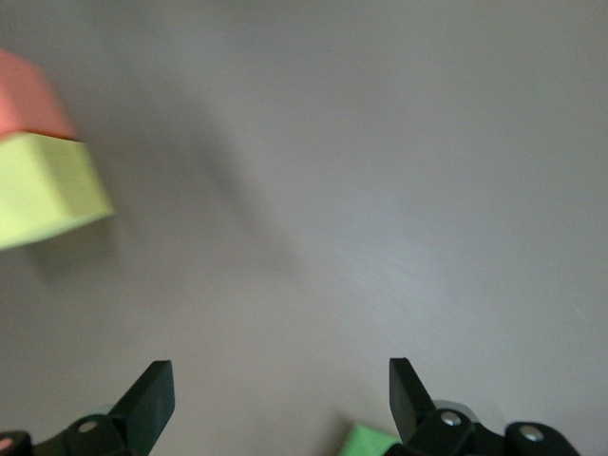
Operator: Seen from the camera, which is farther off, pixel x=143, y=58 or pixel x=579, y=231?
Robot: pixel x=579, y=231
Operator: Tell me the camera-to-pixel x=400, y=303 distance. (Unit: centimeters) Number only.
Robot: 32.0
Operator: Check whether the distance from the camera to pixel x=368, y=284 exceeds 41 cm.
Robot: no
